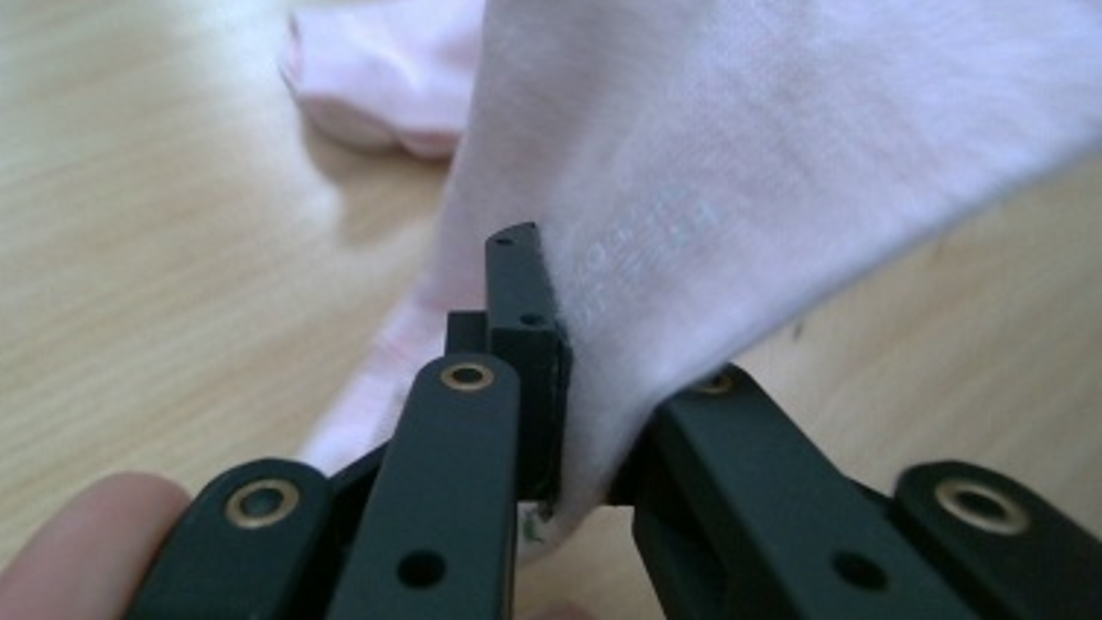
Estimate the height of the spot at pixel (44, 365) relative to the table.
0.0 cm
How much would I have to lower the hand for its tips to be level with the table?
4.7 cm
